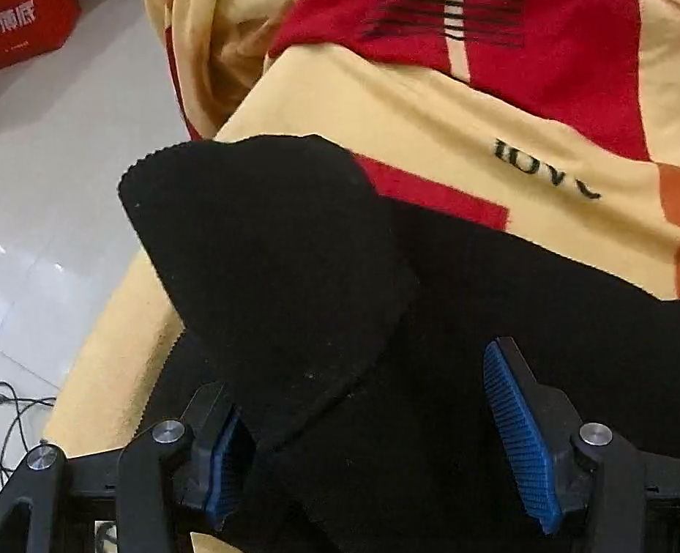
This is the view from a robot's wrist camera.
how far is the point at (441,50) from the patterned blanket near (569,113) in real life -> Roughly 8 cm.
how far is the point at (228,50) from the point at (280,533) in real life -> Roughly 37 cm.
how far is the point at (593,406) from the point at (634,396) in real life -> Roughly 2 cm.
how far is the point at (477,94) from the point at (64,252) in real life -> Roughly 83 cm.
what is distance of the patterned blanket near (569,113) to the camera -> About 22 cm from the camera.
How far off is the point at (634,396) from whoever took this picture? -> It's 13 cm away.
